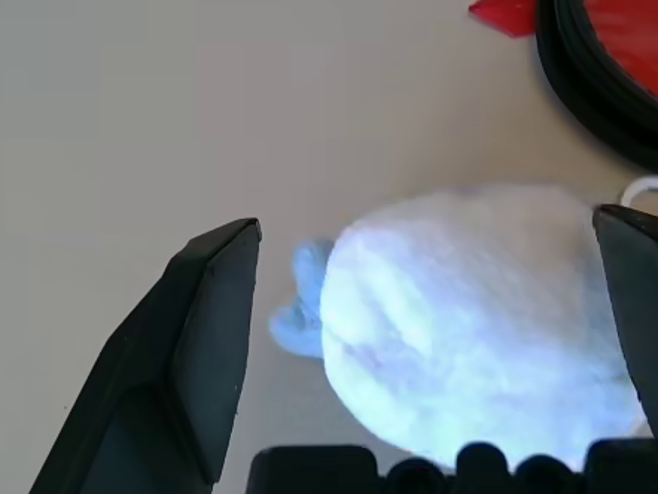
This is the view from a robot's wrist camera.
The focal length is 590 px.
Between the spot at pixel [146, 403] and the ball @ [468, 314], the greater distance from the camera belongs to the ball @ [468, 314].
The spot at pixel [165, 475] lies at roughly 8.5 centimetres from the camera.
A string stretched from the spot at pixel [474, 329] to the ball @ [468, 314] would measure 0.3 centimetres.
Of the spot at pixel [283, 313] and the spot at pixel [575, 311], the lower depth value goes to the spot at pixel [575, 311].
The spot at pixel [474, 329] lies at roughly 12.5 centimetres from the camera.
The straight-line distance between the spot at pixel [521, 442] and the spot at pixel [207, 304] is 7.5 centimetres.
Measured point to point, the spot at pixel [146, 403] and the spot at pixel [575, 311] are 8.5 centimetres apart.
